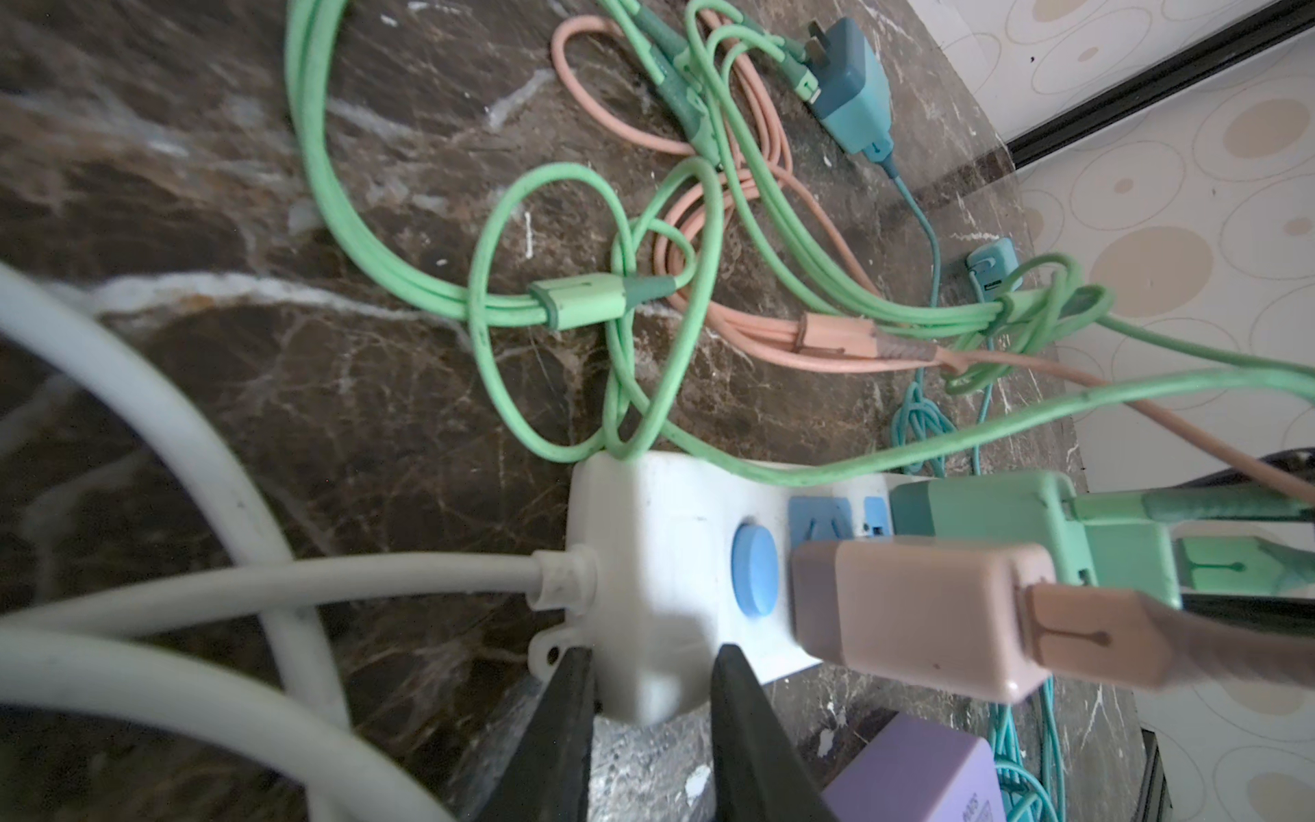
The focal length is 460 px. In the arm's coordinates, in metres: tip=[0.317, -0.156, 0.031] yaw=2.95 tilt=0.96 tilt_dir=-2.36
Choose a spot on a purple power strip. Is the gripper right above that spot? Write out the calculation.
Purple power strip: at (924, 772)
Going straight down, the gripper lands at: (647, 677)
Error right in the picture ~ 0.125 m
Error up in the picture ~ -0.046 m
Picture right, in the arm's axes = (cos(yaw), sin(yaw)) = (cos(2.95), sin(2.95)) = (-0.982, 0.190)
Picture up, in the arm's axes = (-sin(yaw), cos(yaw)) = (-0.190, -0.982)
Move = error right * picture right + error up * picture up = 0.125 * (-0.982, 0.190) + (-0.046) * (-0.190, -0.982) = (-0.114, 0.069) m
New position = tip + move = (0.317, -0.156) + (-0.114, 0.069) = (0.203, -0.087) m
Distance to move = sqrt((-0.114)**2 + 0.069**2) = 0.133 m
Lined up (within 0.02 m)? 0.133 >= 0.02, so no
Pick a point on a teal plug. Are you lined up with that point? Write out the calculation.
Teal plug: at (851, 104)
Going straight down, the gripper lands at: (647, 677)
Error right in the picture ~ 0.132 m
Error up in the picture ~ 0.227 m
Picture right, in the arm's axes = (cos(yaw), sin(yaw)) = (cos(2.95), sin(2.95)) = (-0.982, 0.190)
Picture up, in the arm's axes = (-sin(yaw), cos(yaw)) = (-0.190, -0.982)
Move = error right * picture right + error up * picture up = 0.132 * (-0.982, 0.190) + 0.227 * (-0.190, -0.982) = (-0.173, -0.198) m
New position = tip + move = (0.317, -0.156) + (-0.173, -0.198) = (0.144, -0.354) m
Distance to move = sqrt((-0.173)**2 + (-0.198)**2) = 0.263 m
Lined up (within 0.02 m)? 0.263 >= 0.02, so no
